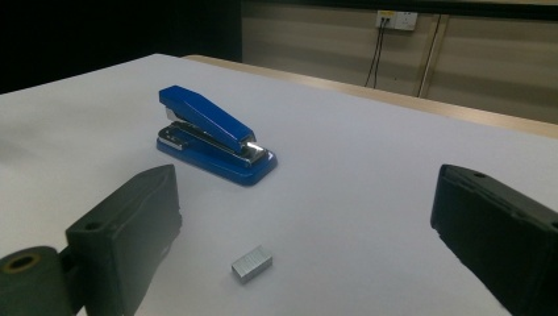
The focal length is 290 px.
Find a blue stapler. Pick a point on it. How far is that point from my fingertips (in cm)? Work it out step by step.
Where the fingertips would meet: pixel (301, 179), depth ~ 11.2 cm
Blue stapler: pixel (205, 138), depth ~ 27.9 cm
Ahead = object depth - fingertip depth = 27.9 - 11.2 = 16.7 cm
Right of the fingertips ~ -7.9 cm
Down from the fingertips ~ -2.7 cm
Straight-line distance = sqrt(ahead**2 + right**2 + down**2) = sqrt(16.7**2 + (-7.9)**2 + (-2.7)**2) = 18.7 cm
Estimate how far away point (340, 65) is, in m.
1.50
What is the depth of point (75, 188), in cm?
25.4
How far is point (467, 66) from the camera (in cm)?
125.2
